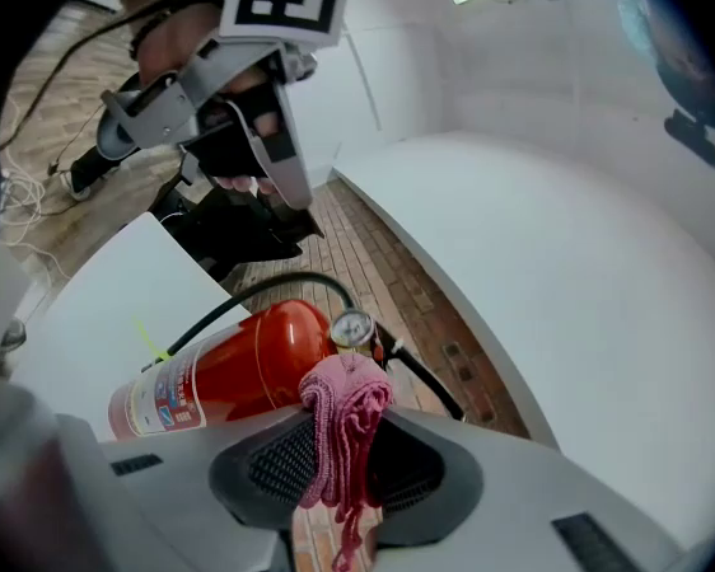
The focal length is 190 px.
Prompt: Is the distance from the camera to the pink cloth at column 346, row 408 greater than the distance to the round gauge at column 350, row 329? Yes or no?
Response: No

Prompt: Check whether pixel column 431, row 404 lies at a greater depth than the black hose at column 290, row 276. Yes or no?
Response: Yes

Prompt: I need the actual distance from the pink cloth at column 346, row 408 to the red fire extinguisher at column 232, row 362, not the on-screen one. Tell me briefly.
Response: Just about 10.7cm.

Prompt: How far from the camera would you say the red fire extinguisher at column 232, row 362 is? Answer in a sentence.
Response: That's 12.9cm.

